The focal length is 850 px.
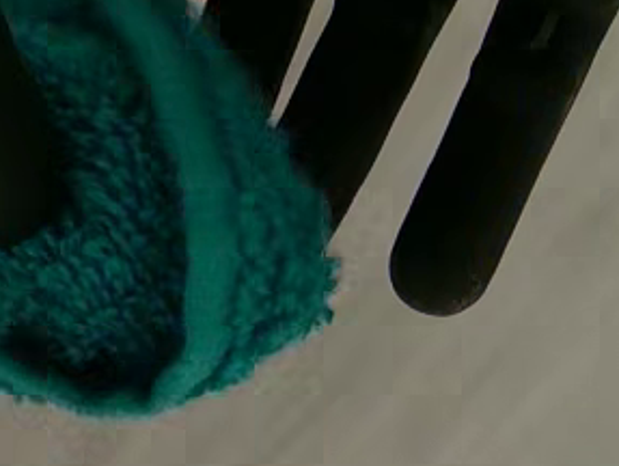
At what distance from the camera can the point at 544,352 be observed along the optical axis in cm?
50.5

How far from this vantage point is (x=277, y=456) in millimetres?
519

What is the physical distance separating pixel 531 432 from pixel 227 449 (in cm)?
17.9

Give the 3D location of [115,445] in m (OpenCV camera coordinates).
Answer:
(-0.126, 0.138, 0.536)

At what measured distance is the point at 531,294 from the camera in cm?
51.1

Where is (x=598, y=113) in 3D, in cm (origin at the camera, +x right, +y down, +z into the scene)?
(16.1, -6.7, 51.6)

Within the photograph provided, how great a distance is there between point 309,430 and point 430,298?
1.324ft

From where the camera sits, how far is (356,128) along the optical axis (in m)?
0.139

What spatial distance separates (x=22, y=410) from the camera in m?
0.548

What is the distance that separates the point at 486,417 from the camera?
1.656 feet

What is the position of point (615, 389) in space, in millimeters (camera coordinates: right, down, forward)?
(167, 87, 495)

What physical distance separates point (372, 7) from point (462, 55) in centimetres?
41.8

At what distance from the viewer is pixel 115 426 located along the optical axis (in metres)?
0.537

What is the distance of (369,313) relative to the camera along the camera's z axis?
0.526 metres

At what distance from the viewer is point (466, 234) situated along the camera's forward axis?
0.425 ft

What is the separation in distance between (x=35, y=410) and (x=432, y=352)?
0.261 meters
